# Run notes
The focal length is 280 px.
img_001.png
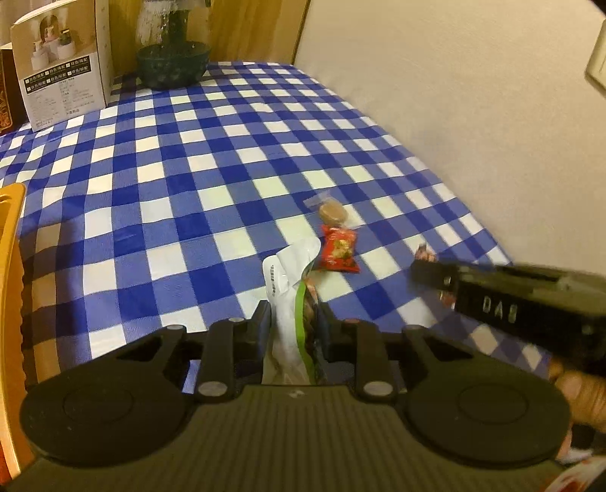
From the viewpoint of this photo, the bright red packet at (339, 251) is 21.1cm away.
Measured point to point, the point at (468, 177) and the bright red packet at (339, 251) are 23.4cm apart.
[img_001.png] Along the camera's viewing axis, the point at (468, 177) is 31.2cm out.
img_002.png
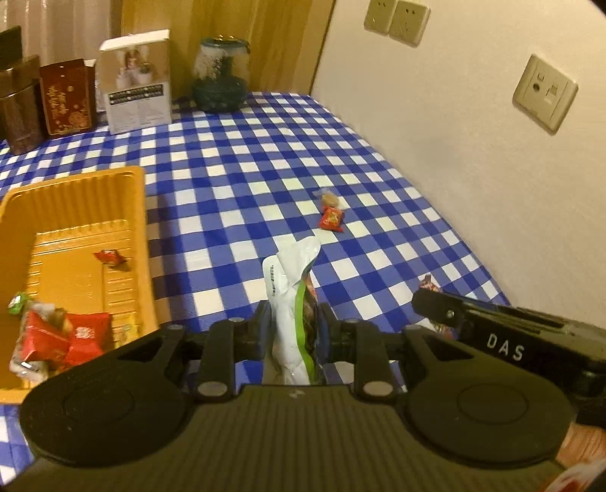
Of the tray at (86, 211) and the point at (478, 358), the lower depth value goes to the point at (478, 358).
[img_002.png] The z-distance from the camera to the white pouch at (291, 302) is 14.0cm.
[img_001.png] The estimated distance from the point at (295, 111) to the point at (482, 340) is 37.1cm.
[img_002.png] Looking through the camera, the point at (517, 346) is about 8.2cm away.
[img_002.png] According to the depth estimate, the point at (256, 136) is 51.1cm from the camera.
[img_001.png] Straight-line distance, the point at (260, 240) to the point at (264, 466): 19.0cm.
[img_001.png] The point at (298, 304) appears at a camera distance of 13.8cm.
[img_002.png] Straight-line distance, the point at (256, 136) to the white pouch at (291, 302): 44.2cm.
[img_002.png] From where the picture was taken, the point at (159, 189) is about 36.9cm away.
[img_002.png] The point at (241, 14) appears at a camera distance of 48.2cm.
